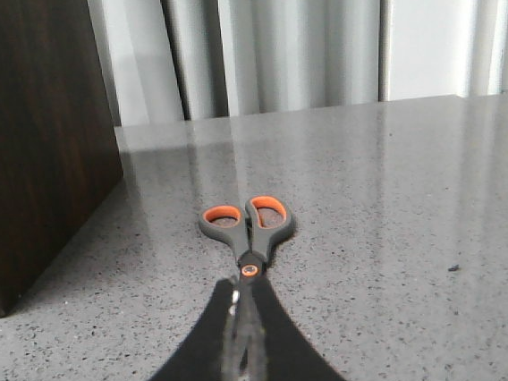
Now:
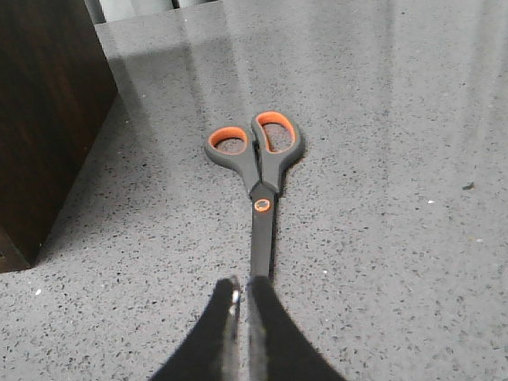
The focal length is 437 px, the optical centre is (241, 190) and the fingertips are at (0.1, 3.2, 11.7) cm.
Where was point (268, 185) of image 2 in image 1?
[257, 254]
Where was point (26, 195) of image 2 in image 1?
[17, 242]
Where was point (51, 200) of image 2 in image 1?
[40, 252]
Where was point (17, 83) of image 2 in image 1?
[33, 139]
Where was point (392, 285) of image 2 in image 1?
[377, 351]
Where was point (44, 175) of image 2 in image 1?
[38, 229]
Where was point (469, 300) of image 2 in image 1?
[457, 369]
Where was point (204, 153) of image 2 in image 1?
[197, 227]
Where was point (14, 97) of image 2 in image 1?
[27, 151]
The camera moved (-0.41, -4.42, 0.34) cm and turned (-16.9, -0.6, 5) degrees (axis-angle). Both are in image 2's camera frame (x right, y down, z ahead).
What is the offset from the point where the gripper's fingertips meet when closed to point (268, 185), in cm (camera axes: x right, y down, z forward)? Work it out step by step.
In image 1: (257, 254)
Lens distortion: small
With the camera's turn undone = (257, 254) rotated by (16.9, 0.6, -5) degrees = (261, 122)
Shift in y = 122 - 185 = -63 px
Pixels from centre = 122 - 190 = -68 px
Depth = (focal length × move down - pixels from centre × move ahead) / shift = (437 × (-4.42) - (-68) × 0.34) / (-63) = (-1931.54 - (-23.12)) / (-63) = -1908.42 / (-63) = 30.3 cm
Right of the camera = (x - centre x) × depth / focal length = (268 - 241) × 30.3 / 437 = 1.9 cm
Down from the camera = (y - centre y) × depth / focal length = (185 - 190) × 30.3 / 437 = -0.3 cm
From the fingertips = (right, down, depth) - fingertips = (1.9, -0.3, 30.3) - (0.1, 3.2, 11.7) = (1.8, -3.5, 18.6) cm
Would the fingertips close on that exact spot? no
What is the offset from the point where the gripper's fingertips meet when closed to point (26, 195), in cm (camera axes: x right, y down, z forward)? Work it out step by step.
In image 1: (17, 242)
Lens distortion: small
With the camera's turn undone = (17, 242) rotated by (16.9, 0.6, -5) degrees = (22, 132)
Shift in y = 132 - 195 = -63 px
Pixels from centre = 132 - 190 = -58 px
Depth = (focal length × move down - pixels from centre × move ahead) / shift = (437 × (-4.42) - (-58) × 0.34) / (-63) = (-1931.54 - (-19.72)) / (-63) = -1911.82 / (-63) = 30.3 cm
Right of the camera = (x - centre x) × depth / focal length = (26 - 241) × 30.3 / 437 = -14.9 cm
Down from the camera = (y - centre y) × depth / focal length = (195 - 190) × 30.3 / 437 = 0.3 cm
From the fingertips = (right, down, depth) - fingertips = (-14.9, 0.3, 30.3) - (0.1, 3.2, 11.7) = (-15.0, -2.9, 18.6) cm
Would the fingertips close on that exact spot? no
